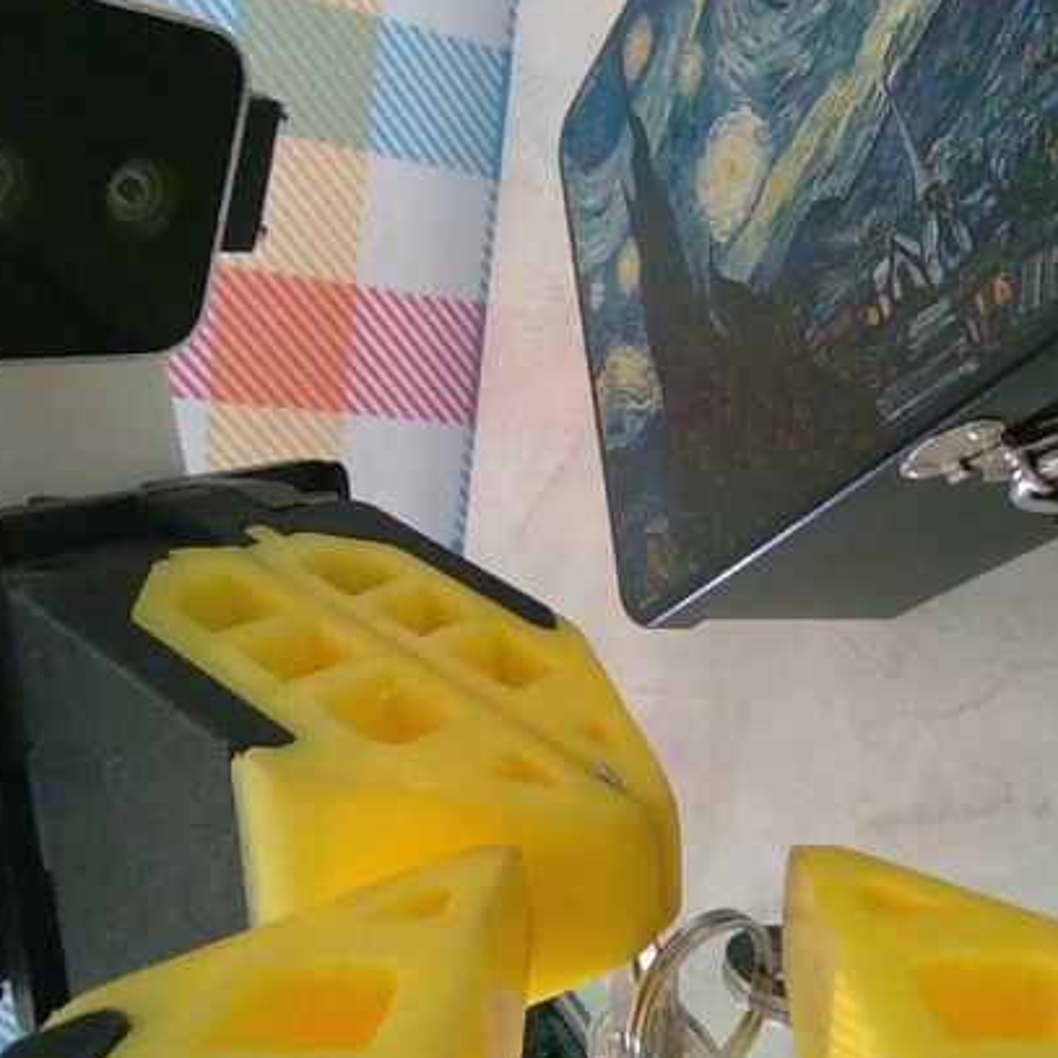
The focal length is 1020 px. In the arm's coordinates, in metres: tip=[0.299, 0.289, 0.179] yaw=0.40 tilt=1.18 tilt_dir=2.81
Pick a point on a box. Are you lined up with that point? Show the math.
Box: pixel (921, 162)
Spot straight below the gripper: (651, 900)
Offset right in the picture ~ -0.037 m (measured in the arm's xy plane; from this camera angle, the point appears right of the landing spot)
Offset up in the picture ~ 0.115 m
Picture right, in the arm's axes = (cos(yaw), sin(yaw)) = (cos(0.40), sin(0.40)) = (0.921, 0.389)
Picture up, in the arm's axes = (-sin(yaw), cos(yaw)) = (-0.389, 0.921)
Move = offset right * picture right + offset up * picture up = -0.037 * (0.921, 0.389) + 0.115 * (-0.389, 0.921) = (-0.079, 0.092) m
Goal = tip + move = (0.299, 0.289) + (-0.079, 0.092) = (0.220, 0.381) m
Distance to move = sqrt((-0.079)**2 + 0.092**2) = 0.121 m
Lined up (within 0.02 m)? 0.121 >= 0.02, so no
